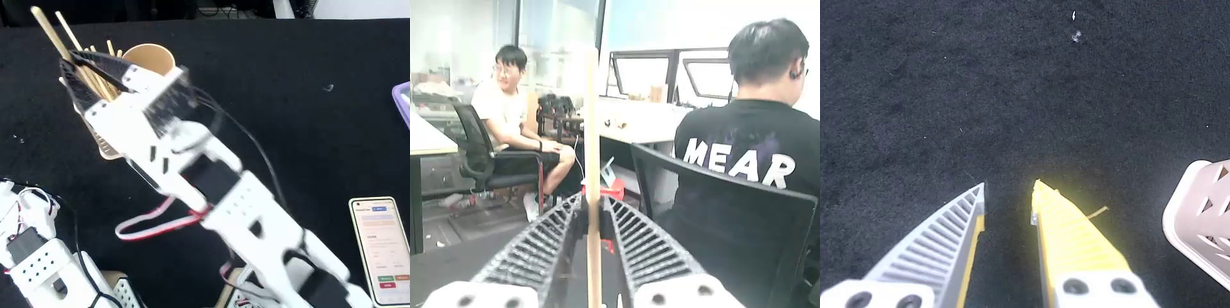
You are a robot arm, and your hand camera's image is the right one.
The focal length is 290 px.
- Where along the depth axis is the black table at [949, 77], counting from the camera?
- 7.7 inches.
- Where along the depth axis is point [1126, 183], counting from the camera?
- 8.2 inches.
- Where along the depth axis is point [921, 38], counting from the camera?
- 7.8 inches.
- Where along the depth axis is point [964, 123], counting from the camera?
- 7.6 inches.
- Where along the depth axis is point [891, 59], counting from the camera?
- 7.5 inches.
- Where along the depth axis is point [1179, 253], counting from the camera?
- 8.2 inches.
